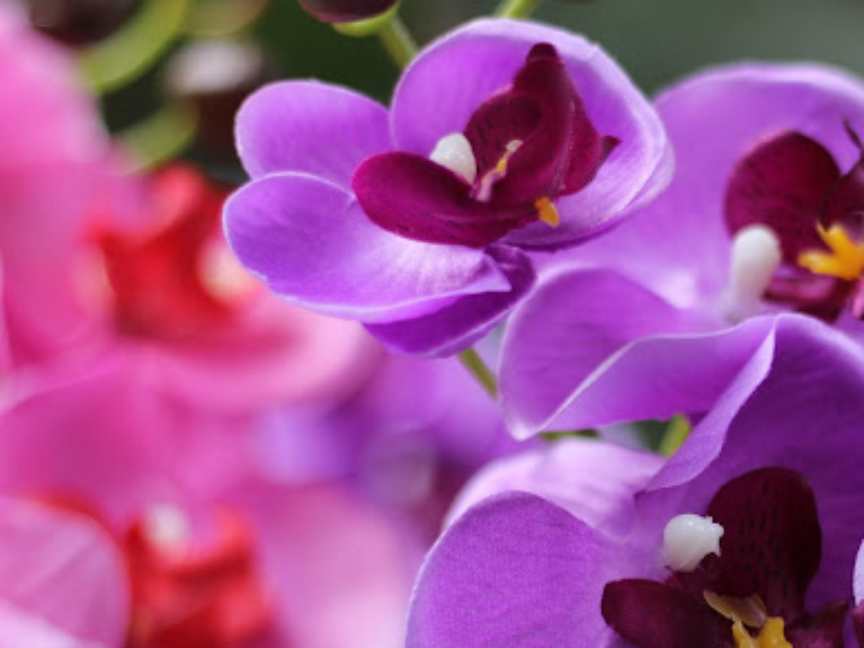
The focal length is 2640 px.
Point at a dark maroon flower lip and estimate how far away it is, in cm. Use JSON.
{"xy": [747, 613], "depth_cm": 34.6}
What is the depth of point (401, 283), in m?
0.334
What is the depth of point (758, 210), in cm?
37.5
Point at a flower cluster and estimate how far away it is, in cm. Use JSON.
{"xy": [767, 488], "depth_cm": 34.6}
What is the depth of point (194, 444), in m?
0.472
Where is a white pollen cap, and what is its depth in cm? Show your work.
Position in the image: (751, 268)
Edges: (735, 319), (764, 226)
Size in the image = √((764 − 735)² + (319 − 226)²) = 97 px
Actual size ≈ 1.4 cm
Distance from the camera = focal length × actual size ÷ size in the image = 2640 × 1.4 ÷ 97 = 38.1 cm
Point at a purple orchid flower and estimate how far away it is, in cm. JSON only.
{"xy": [660, 617], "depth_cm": 33.8}
